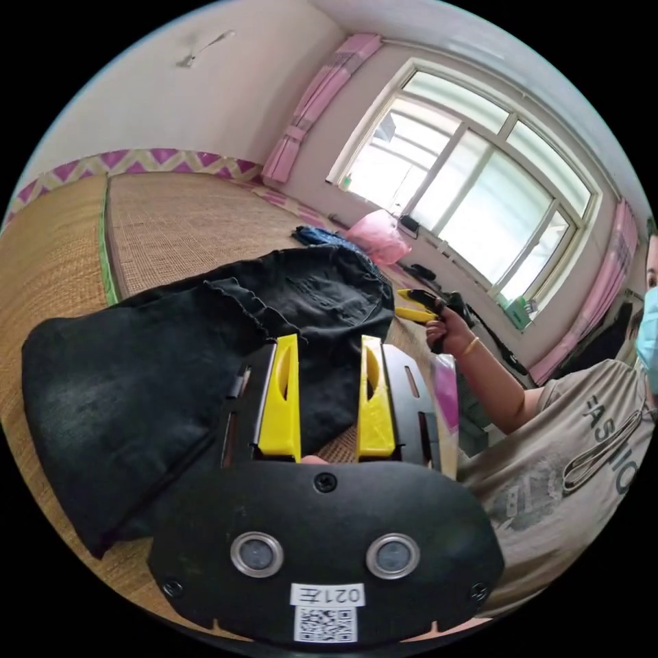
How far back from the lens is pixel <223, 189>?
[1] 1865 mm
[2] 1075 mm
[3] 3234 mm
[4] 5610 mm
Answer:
2
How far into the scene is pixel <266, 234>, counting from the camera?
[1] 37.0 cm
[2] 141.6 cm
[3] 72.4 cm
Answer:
3
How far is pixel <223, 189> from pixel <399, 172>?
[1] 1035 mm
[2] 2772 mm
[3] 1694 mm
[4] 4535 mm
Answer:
3
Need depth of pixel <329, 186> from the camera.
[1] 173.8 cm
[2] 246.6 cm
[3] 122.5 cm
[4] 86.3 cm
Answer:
1
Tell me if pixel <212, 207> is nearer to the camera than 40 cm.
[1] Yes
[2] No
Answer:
2
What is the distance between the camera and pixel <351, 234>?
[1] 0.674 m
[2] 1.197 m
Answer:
2
